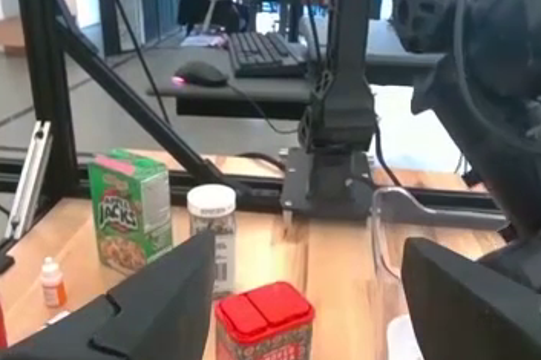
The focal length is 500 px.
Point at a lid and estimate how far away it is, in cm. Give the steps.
Location: (209, 196)
Edges: (187, 200), (235, 200)
Span in pixels = 235 - 187 = 48 px
True span ≈ 4.3 cm
Depth = focal length * true span / span in pixels = 500 * 4.3 / 48 = 44.8 cm
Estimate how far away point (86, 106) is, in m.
3.614
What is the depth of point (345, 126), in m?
0.598
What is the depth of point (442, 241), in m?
0.610
